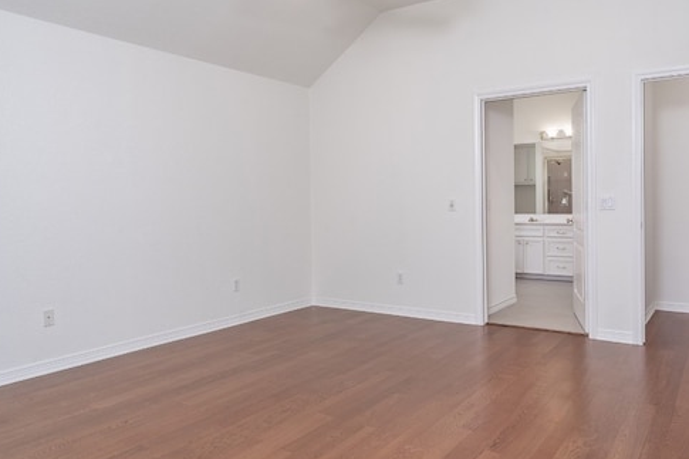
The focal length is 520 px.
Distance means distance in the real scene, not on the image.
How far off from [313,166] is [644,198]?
3456 millimetres

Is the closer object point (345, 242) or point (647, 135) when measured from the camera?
point (647, 135)

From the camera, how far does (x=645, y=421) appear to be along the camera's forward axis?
8.65ft

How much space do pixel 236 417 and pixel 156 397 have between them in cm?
67

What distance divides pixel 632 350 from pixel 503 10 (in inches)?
122

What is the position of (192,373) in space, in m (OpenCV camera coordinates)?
(-1.06, 1.01, 3.81)

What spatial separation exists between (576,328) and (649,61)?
233 cm

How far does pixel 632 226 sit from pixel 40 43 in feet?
15.2

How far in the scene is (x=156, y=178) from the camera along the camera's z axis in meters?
4.54

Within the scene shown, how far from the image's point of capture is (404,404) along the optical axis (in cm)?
305

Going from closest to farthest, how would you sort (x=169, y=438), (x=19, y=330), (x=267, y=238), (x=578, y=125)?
(x=169, y=438) < (x=19, y=330) < (x=578, y=125) < (x=267, y=238)

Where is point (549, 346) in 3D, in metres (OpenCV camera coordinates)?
(1.64, 0.93, 4.05)

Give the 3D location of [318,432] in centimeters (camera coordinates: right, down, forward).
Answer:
(-12, 104, 273)

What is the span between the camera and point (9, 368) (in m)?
3.73

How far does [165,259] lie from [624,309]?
3867 mm

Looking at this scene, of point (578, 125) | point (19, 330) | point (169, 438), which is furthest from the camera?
point (578, 125)

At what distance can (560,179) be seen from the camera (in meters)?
7.40

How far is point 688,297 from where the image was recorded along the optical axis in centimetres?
505

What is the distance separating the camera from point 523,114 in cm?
772

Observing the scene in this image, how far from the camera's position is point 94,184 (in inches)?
163

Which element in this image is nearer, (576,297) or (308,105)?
(576,297)

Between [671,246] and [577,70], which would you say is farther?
[671,246]

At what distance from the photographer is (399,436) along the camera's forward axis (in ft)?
8.63
